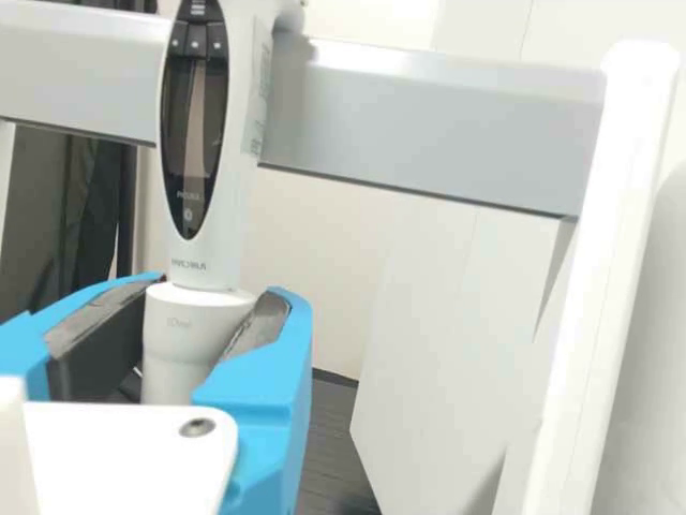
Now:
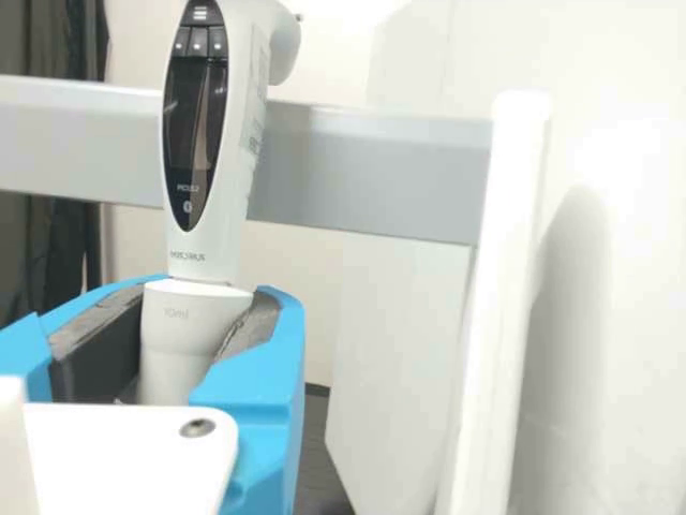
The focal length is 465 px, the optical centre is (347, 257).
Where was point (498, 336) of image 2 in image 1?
[596, 324]
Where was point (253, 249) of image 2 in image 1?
[284, 231]
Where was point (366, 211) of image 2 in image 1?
[444, 171]
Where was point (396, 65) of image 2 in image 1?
[461, 35]
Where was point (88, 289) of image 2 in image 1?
[119, 259]
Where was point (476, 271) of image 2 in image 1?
[572, 248]
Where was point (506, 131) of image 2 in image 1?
[623, 83]
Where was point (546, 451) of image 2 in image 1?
[621, 462]
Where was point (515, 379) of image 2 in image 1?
[612, 375]
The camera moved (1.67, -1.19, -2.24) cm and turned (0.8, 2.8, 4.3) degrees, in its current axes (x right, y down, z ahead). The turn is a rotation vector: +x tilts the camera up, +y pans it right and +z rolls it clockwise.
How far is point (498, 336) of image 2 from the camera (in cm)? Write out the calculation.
Match in image 1: (596, 324)
Lens distortion: small
With the camera's turn undone = (596, 324) rotated by (-0.8, -2.8, -4.3) degrees = (572, 311)
Shift in x = 572 - 498 = 74 px
Pixels from centre = 572 - 347 = 225 px
Depth = (focal length * move right - pixels from centre * move ahead) / shift = (465 * 1.67 - 225 * (-2.24)) / 74 = (776.55 - (-504)) / 74 = 1280.55 / 74 = 17.3 cm
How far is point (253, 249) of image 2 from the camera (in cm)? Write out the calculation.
Match in image 1: (284, 231)
Lens distortion: small
With the camera's turn undone = (284, 231) rotated by (-0.8, -2.8, -4.3) degrees = (259, 243)
Shift in x = 259 - 253 = 6 px, too small to triangulate
Depth by eye ~ 101.7 cm
